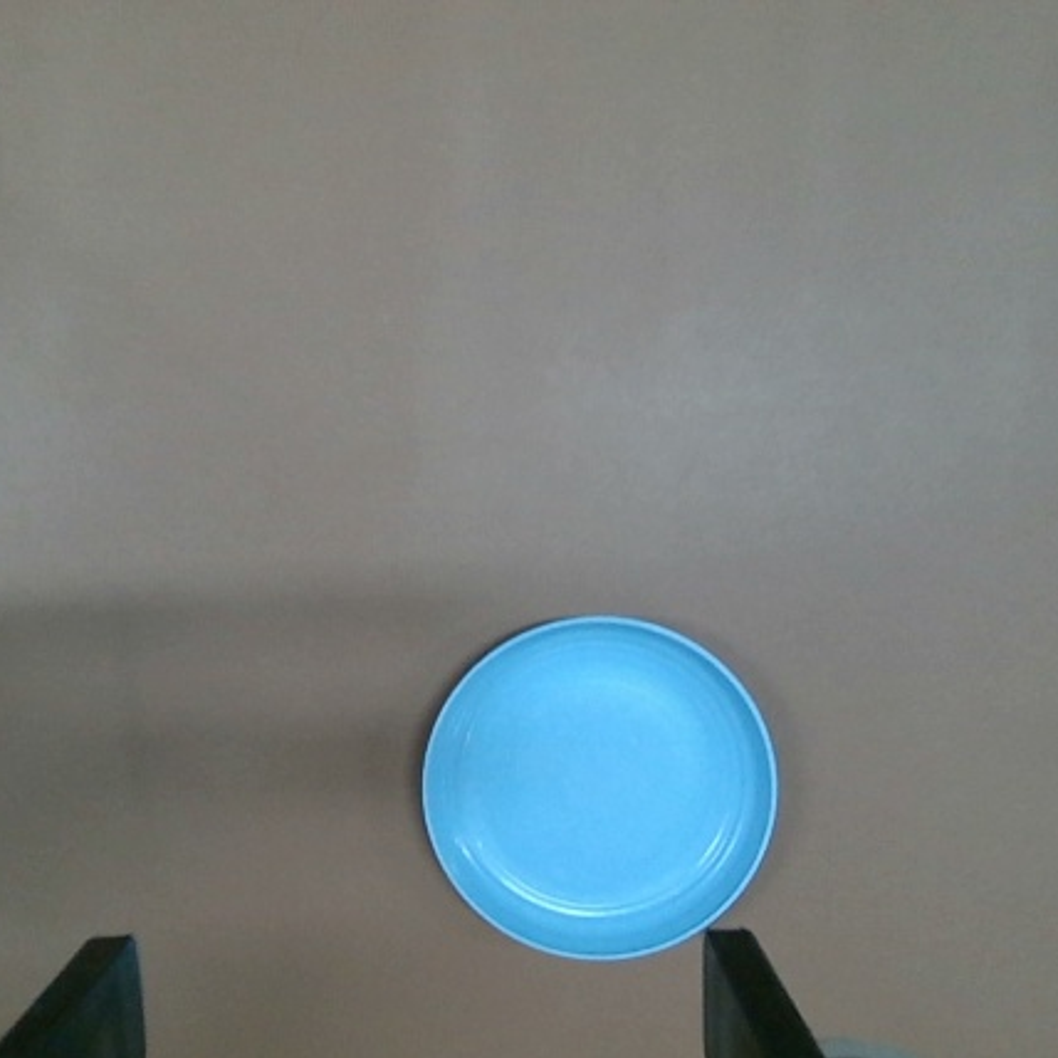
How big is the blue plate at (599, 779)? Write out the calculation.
Real size ≈ 19.6 cm
Opposite edges: (423, 788), (774, 788)
Apparent size = 774 - 423 = 351 px
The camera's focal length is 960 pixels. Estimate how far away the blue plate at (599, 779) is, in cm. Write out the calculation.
Depth = focal length * real size / apparent size = 960 * 19.6 / 351 = 53.6 cm
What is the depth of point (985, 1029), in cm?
55.9
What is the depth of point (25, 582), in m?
0.56
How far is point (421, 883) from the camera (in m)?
0.57
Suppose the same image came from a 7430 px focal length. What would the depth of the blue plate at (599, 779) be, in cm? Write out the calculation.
Depth = focal length * real size / apparent size = 7430 * 19.6 / 351 = 414.9 cm
